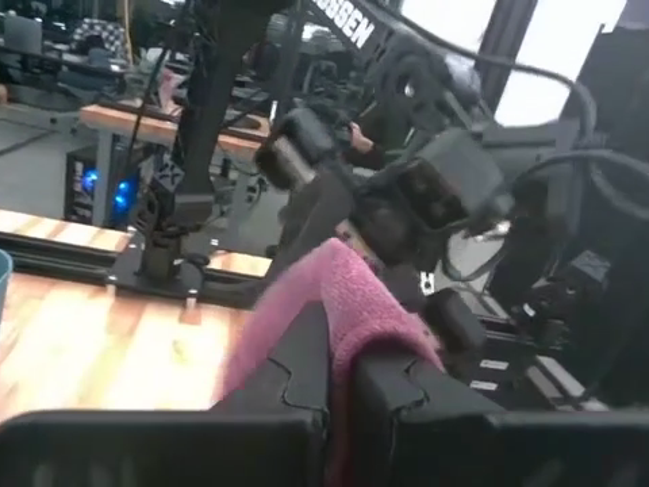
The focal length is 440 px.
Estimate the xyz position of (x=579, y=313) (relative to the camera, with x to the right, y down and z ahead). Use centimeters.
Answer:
(38.6, 10.6, 69.3)

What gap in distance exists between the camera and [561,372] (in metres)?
2.402

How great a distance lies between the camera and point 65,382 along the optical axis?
16.07 inches

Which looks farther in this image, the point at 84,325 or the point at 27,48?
the point at 27,48

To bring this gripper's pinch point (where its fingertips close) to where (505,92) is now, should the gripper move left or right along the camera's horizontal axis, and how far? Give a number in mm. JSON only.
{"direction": "right", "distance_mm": 215}

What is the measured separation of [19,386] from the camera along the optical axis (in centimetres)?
38.7

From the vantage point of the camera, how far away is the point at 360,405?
76 millimetres

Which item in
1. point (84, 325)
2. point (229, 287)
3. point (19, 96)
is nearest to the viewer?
point (84, 325)

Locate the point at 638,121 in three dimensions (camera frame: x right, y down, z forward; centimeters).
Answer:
(145.6, -56.9, 214.0)

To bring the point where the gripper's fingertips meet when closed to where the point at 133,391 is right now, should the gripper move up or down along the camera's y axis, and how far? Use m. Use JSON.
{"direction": "down", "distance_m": 0.129}

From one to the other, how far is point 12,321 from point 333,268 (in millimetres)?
515

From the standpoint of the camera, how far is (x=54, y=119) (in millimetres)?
4221

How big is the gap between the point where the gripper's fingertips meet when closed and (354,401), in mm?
32

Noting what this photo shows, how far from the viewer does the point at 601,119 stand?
2.360 meters

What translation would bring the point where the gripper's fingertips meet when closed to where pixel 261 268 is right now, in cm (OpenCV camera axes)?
(-10.8, 2.2, 61.9)

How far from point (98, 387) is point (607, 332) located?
239.8 centimetres

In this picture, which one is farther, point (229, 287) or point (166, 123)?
point (166, 123)

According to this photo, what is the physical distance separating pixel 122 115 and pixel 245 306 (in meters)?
1.414

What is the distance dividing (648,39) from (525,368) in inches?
86.04

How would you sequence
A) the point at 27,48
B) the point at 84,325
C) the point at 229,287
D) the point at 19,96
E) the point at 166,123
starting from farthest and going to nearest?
the point at 19,96, the point at 27,48, the point at 166,123, the point at 229,287, the point at 84,325

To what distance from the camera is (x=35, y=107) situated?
416.0 cm

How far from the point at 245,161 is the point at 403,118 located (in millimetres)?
1495

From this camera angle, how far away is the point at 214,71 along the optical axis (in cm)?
48.3

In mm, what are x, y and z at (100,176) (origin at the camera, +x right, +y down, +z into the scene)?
(-931, -279, 1749)

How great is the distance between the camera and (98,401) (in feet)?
1.310

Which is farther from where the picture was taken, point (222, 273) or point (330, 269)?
point (222, 273)

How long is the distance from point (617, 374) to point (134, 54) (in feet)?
13.369
